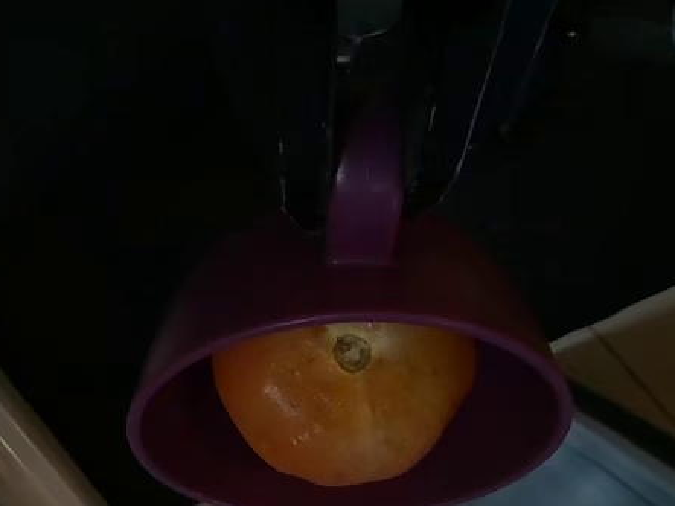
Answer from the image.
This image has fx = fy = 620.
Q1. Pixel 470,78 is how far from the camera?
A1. 65 mm.

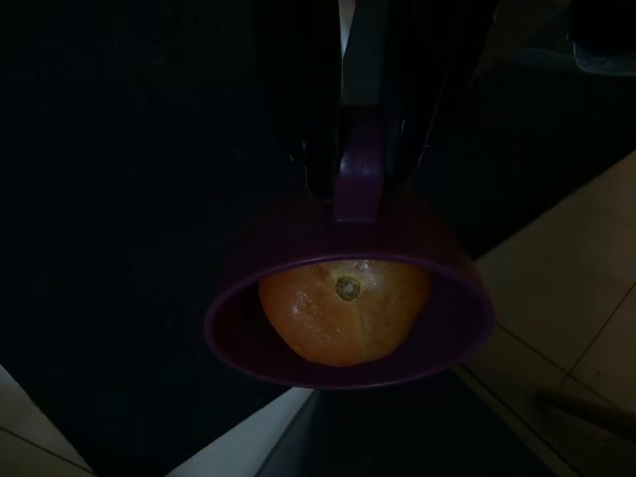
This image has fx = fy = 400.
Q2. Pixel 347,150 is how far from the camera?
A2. 82 mm.

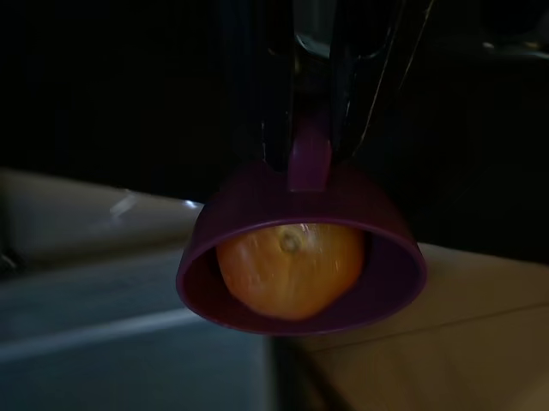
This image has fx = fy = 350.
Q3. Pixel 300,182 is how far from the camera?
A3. 87 mm.

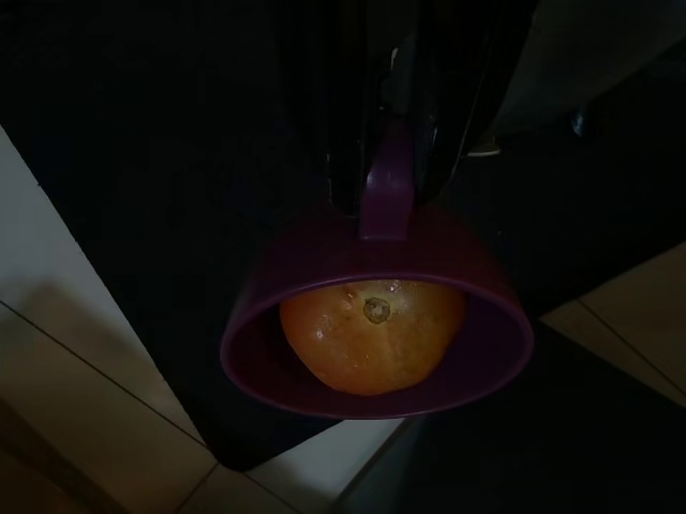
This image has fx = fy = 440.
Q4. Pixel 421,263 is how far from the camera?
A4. 90 mm.

